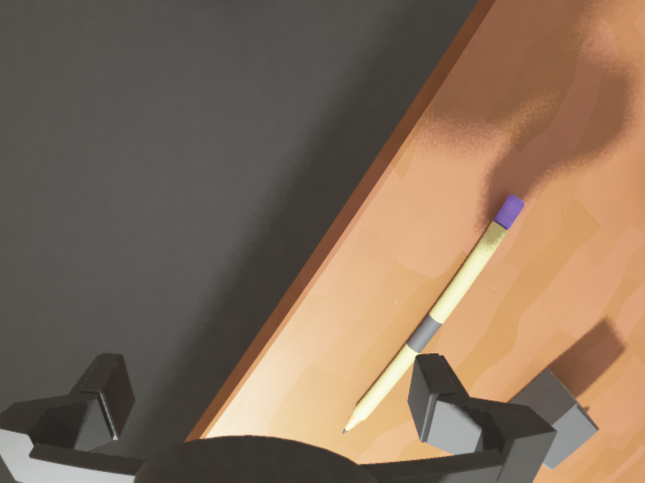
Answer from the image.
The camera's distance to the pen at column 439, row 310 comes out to one hundred eighty-seven millimetres.
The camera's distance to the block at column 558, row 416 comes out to one hundred eighty-three millimetres.
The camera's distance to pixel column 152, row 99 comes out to nine hundred fifty-eight millimetres.
